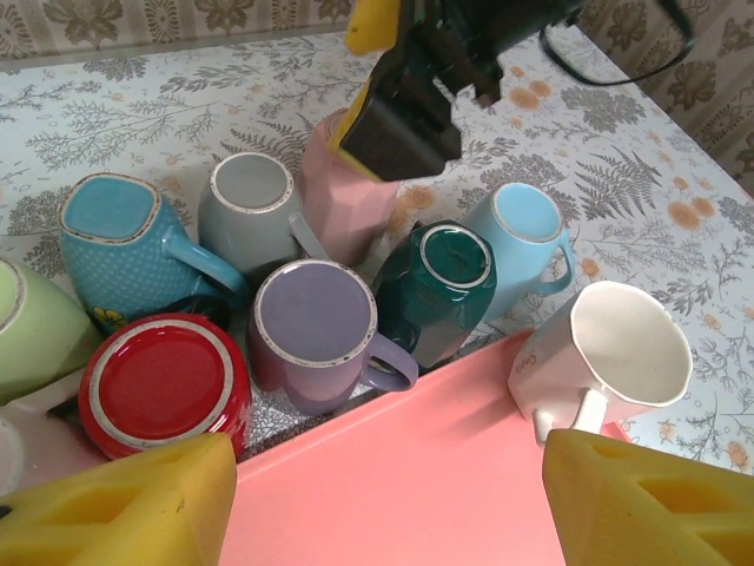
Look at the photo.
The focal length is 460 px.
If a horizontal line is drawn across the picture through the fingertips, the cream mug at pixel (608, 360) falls above it.
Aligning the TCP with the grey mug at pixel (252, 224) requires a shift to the left.
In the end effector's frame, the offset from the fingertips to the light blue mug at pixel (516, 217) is 9.5 centimetres right, 2.9 centimetres down and 24.8 centimetres forward.
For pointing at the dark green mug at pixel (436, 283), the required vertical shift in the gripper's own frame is down.
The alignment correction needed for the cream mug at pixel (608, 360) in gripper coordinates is 16.4 centimetres right and 12.4 centimetres down.
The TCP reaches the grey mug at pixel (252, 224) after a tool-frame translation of 8.3 centimetres left, 2.1 centimetres down and 20.6 centimetres forward.
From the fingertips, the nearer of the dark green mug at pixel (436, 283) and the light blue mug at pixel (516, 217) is the dark green mug.
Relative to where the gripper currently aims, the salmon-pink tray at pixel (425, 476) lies 2.9 centimetres right and 19.1 centimetres down.
